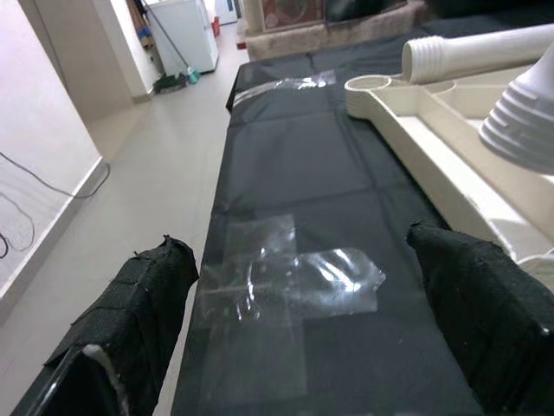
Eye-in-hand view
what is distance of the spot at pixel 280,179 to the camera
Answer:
Somewhere near 348 mm.
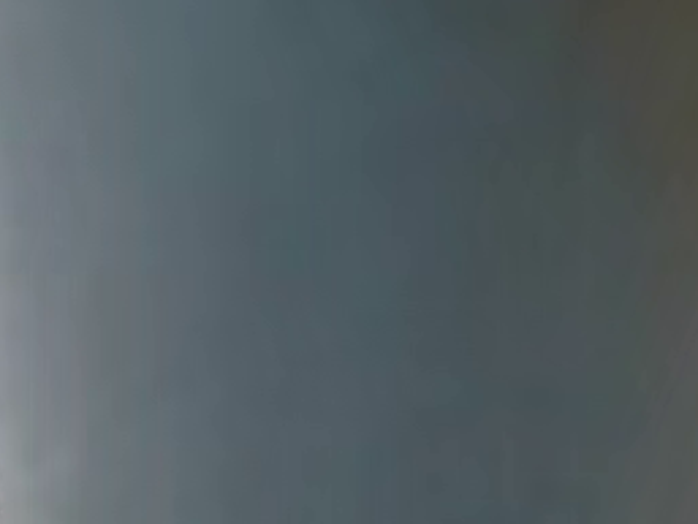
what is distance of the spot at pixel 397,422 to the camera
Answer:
Somewhere near 48 mm.
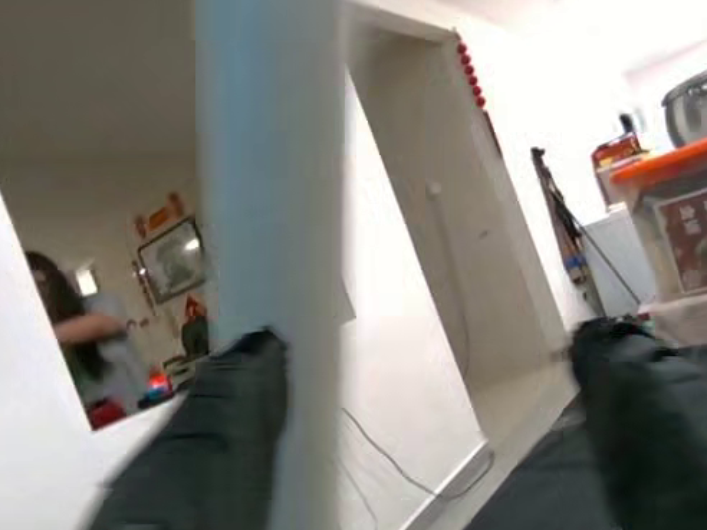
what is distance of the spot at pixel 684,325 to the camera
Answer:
Somewhere near 1054 mm.
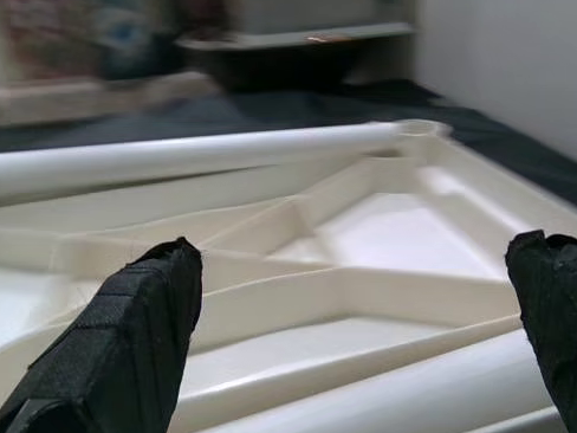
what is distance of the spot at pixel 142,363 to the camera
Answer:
Somewhere near 75 mm.
